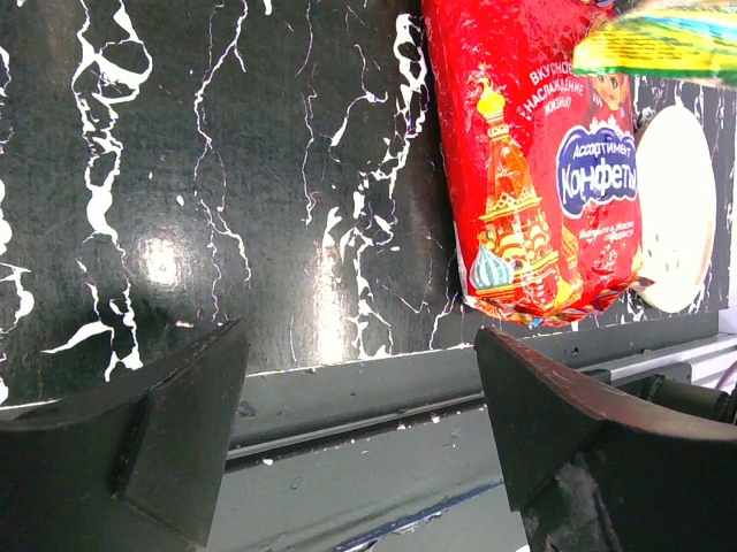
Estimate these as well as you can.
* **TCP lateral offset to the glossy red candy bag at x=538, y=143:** right 9.9 cm
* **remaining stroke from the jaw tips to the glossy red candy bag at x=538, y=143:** 14.9 cm
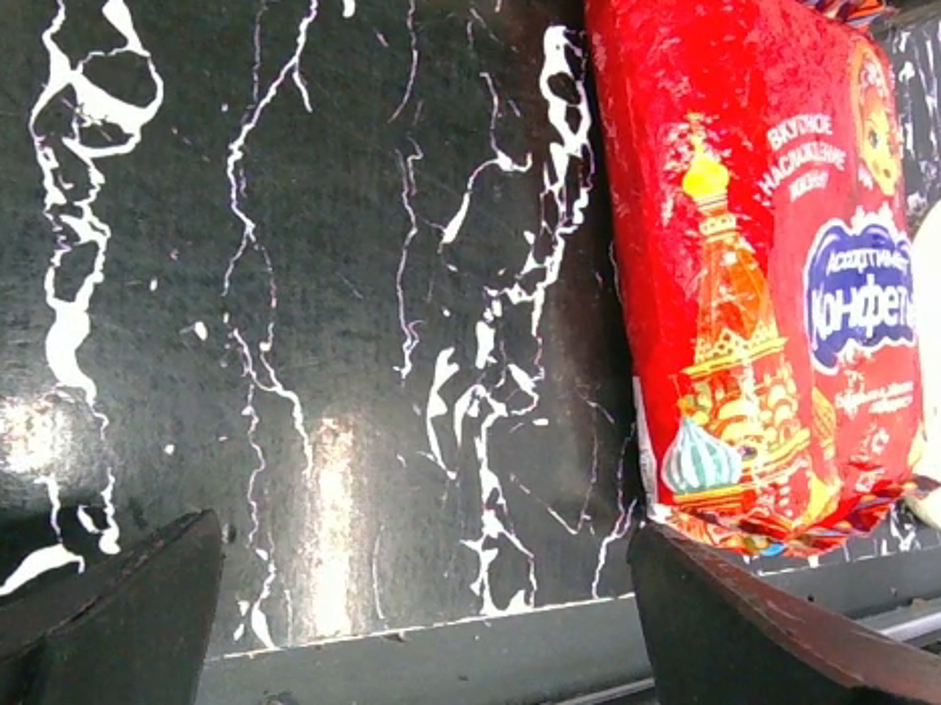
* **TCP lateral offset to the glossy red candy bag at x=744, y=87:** right 10.3 cm
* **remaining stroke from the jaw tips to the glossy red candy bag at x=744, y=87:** 18.0 cm
